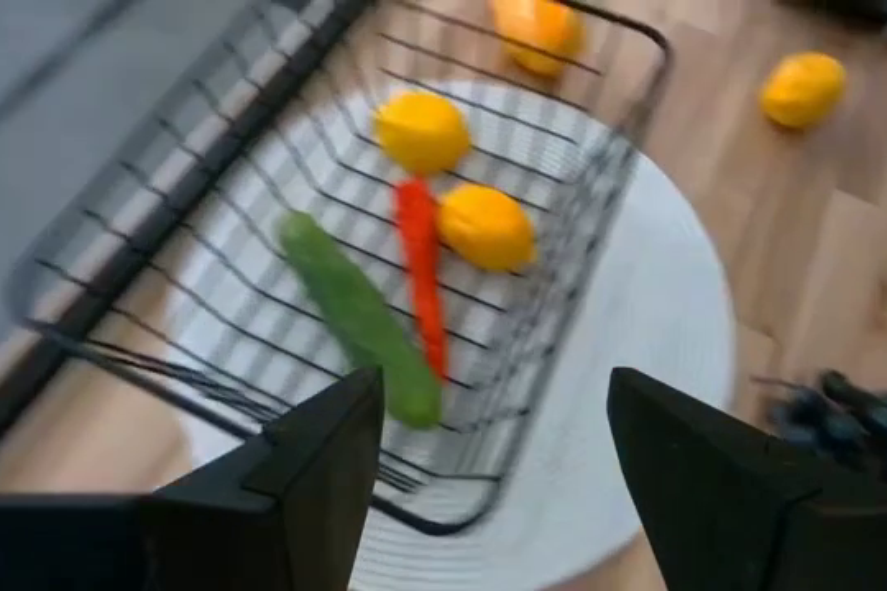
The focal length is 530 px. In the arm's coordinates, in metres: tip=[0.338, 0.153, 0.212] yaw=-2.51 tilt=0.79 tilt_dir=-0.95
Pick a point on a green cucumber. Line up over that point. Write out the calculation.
Green cucumber: at (367, 320)
Spot straight below the gripper: (471, 494)
Offset right in the image ≈ -0.063 m
Offset up in the image ≈ 0.094 m
Image right, in the arm's axes = (cos(yaw), sin(yaw)) = (cos(-2.51), sin(-2.51)) = (-0.807, -0.590)
Image up, in the arm's axes = (-sin(yaw), cos(yaw)) = (0.590, -0.807)
Move = offset right × image right + offset up × image up = -0.063 × (-0.807, -0.590) + 0.094 × (0.590, -0.807) = (0.106, -0.039) m
Goal = tip + move = (0.338, 0.153) + (0.106, -0.039) = (0.444, 0.114) m
Distance to move = √(0.106² + (-0.039)²) = 0.113 m
Lined up to begin with (within 0.02 m)? 0.113 ≥ 0.02, so no
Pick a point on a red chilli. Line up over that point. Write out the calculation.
Red chilli: at (419, 270)
Spot straight below the gripper: (471, 494)
Offset right in the image ≈ -0.033 m
Offset up in the image ≈ 0.136 m
Image right, in the arm's axes = (cos(yaw), sin(yaw)) = (cos(-2.51), sin(-2.51)) = (-0.807, -0.590)
Image up, in the arm's axes = (-sin(yaw), cos(yaw)) = (0.590, -0.807)
Move = offset right × image right + offset up × image up = -0.033 × (-0.807, -0.590) + 0.136 × (0.590, -0.807) = (0.107, -0.090) m
Goal = tip + move = (0.338, 0.153) + (0.107, -0.090) = (0.445, 0.063) m
Distance to move = √(0.107² + (-0.090)²) = 0.140 m
Lined up to begin with (within 0.02 m)? 0.140 ≥ 0.02, so no
